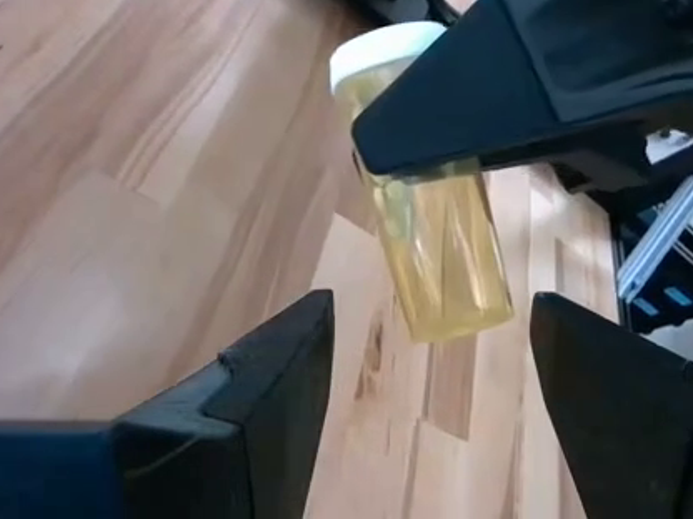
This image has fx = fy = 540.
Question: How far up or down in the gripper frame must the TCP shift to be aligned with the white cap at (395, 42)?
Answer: Roughly 0.052 meters up.

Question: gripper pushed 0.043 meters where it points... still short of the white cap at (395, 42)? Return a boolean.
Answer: false

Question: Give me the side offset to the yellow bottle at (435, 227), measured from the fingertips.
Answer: It's 0.001 meters left.

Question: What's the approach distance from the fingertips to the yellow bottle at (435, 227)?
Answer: 0.015 meters from the fingertips.

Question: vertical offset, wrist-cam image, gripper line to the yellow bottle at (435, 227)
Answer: Around 0.014 meters up, I think.

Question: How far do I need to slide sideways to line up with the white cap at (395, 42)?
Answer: My estimate is 0.010 meters left.

